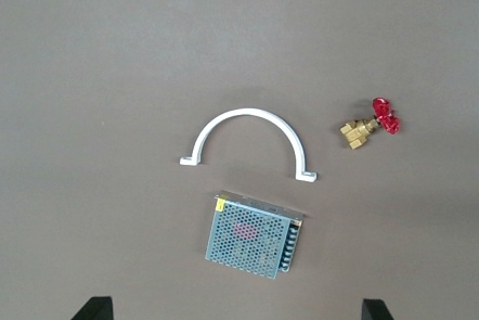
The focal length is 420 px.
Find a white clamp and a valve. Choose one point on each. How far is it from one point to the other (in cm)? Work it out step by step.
White clamp: at (305, 175), depth ≈ 59.1 cm
Valve: at (358, 131), depth ≈ 56.7 cm
Offset in the image plane ≈ 9.1 cm
Depth offset = 59.1 - 56.7 = 2.4 cm
Straight-line distance = sqrt(offset in the image plane^2 + depth offset^2) = sqrt(9.1^2 + 2.4^2) = 9.4 cm
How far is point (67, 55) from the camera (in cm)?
63.9
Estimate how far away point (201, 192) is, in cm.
64.7
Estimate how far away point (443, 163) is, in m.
0.577
